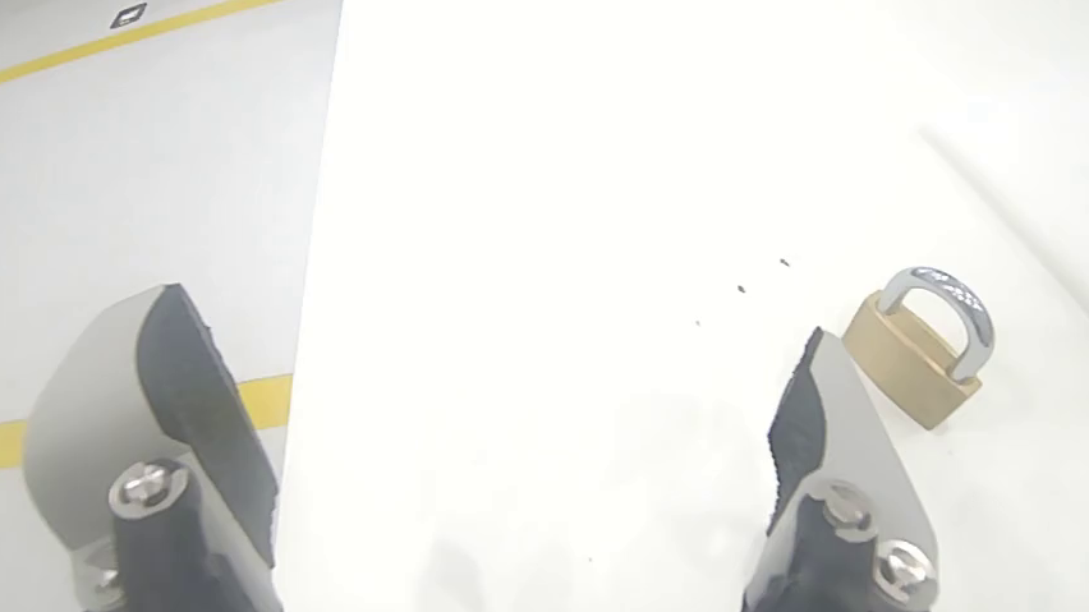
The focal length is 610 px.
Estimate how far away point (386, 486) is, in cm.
24.7
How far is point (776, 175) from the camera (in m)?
0.288
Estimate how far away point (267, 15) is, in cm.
191.0
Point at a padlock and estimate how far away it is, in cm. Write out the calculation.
Location: (892, 346)
Opposite edges: (878, 292), (977, 390)
Apparent span = √((977 - 878)² + (390 - 292)²) = 139 px
True span ≈ 4.4 cm
Distance = focal length × true span / apparent span = 610 × 4.4 / 139 = 19.3 cm
